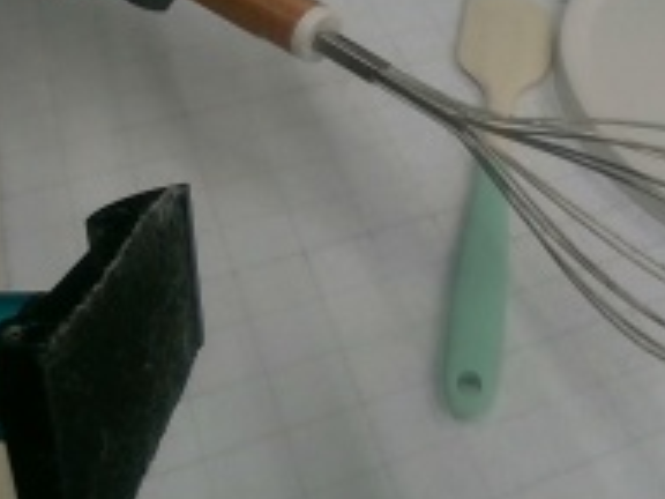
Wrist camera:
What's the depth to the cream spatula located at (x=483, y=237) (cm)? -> Looks like 26 centimeters.
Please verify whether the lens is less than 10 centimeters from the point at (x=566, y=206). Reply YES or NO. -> NO
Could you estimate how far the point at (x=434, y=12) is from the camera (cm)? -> 34 centimeters, roughly.
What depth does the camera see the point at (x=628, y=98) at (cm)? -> That's 29 centimeters.
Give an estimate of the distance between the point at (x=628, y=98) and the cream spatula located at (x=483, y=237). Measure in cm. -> The distance is about 9 centimeters.
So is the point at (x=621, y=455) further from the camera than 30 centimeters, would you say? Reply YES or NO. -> NO
